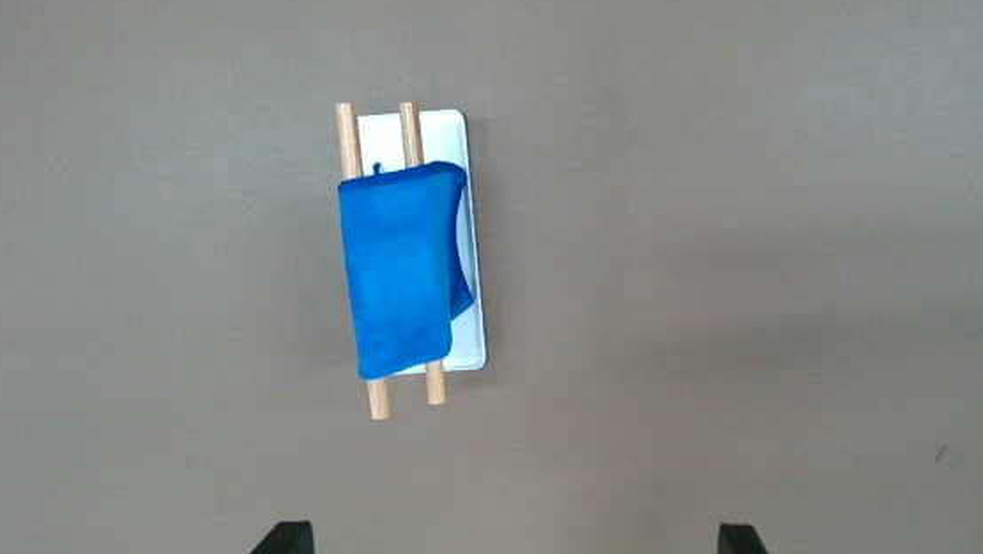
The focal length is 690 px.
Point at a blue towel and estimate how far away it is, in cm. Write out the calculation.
Location: (409, 289)
Edges: (400, 170), (419, 362)
Span in pixels = sqrt((419 - 400)**2 + (362 - 170)**2) = 193 px
Physical span ~ 14.8 cm
Distance from the camera = focal length * physical span / span in pixels = 690 * 14.8 / 193 = 52.9 cm
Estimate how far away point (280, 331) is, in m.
0.66
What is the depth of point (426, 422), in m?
0.67
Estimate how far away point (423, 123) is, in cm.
61.6
